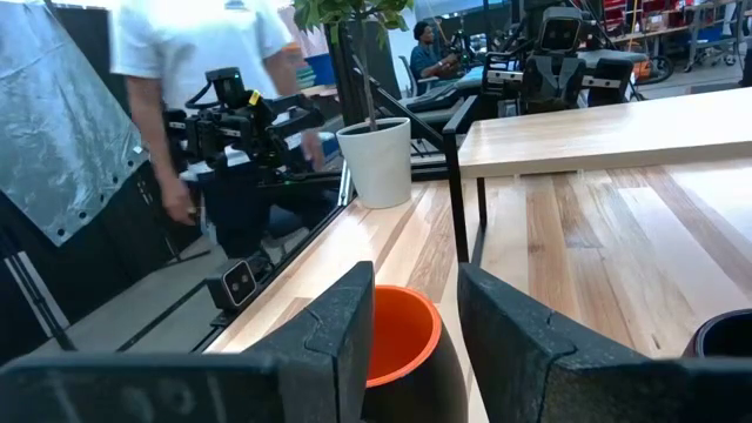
Q1. Someone directly behind the camera, looking where it looks, wants to face the dark mug @ (x=722, y=340). Should they turn right or left?
A1. right

Q2. As a diptych made by cutting this image in two, which panel shows the dark mug @ (x=722, y=340), right or left?
A2. right

